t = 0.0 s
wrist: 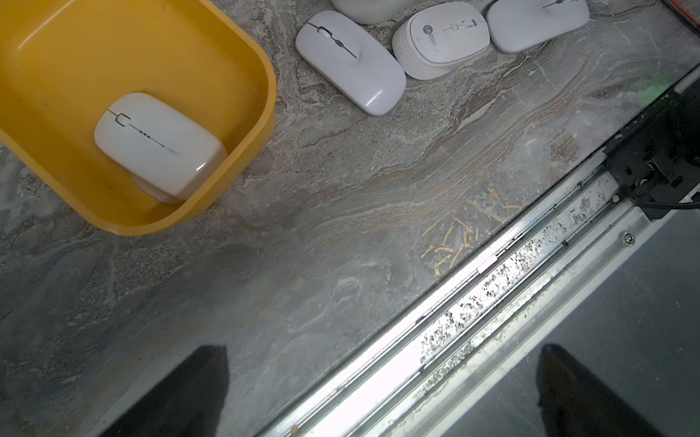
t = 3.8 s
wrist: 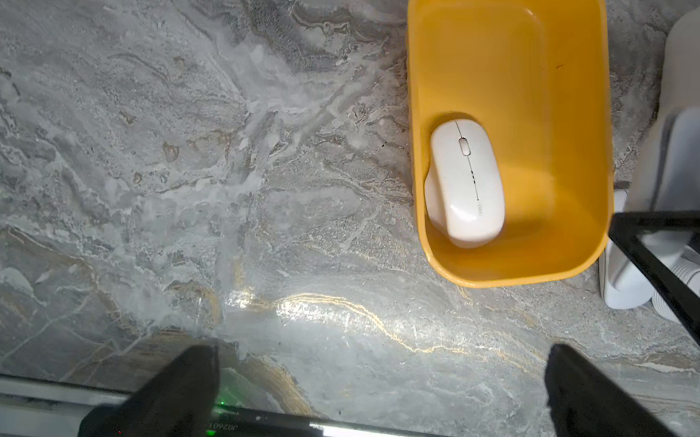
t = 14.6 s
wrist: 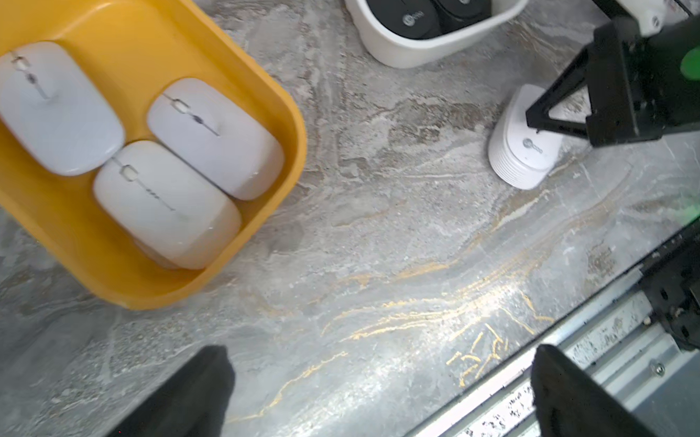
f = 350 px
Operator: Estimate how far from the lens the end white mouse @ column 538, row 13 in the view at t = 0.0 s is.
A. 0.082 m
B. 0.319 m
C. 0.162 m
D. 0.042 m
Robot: B
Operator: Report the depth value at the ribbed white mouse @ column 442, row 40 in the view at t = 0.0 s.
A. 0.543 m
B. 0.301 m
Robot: B
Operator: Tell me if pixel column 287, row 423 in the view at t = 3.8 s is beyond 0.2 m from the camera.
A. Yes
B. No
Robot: A
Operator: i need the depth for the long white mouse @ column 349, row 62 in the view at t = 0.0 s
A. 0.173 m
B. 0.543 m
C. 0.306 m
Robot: C
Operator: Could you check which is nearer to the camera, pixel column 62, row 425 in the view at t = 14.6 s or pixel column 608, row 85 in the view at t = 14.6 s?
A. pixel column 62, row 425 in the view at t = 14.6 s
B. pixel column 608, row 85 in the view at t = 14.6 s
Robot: B
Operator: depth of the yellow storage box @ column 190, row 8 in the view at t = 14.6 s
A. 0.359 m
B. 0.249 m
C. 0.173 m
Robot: B
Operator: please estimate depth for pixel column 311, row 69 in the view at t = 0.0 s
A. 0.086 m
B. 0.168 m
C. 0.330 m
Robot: C
